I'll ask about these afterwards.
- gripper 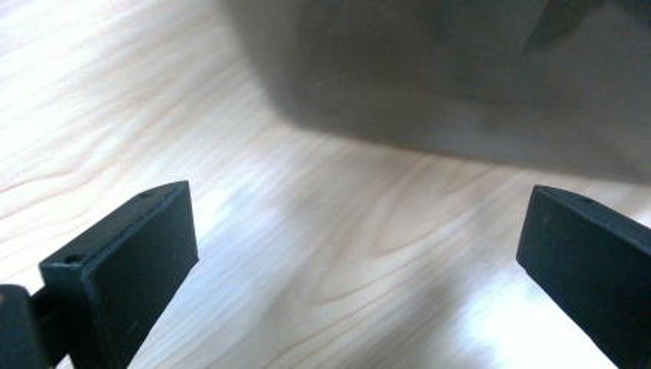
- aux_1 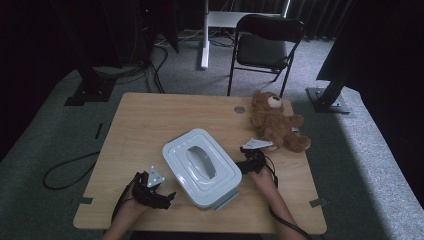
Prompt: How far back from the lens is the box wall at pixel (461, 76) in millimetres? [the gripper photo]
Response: around 162 mm

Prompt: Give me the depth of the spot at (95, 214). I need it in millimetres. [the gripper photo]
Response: around 145 mm

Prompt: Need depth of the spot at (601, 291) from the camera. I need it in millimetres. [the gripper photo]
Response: around 66 mm

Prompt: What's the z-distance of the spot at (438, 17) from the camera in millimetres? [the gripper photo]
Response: around 181 mm

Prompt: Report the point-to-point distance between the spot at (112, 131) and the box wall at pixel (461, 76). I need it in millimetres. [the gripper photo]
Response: around 174 mm

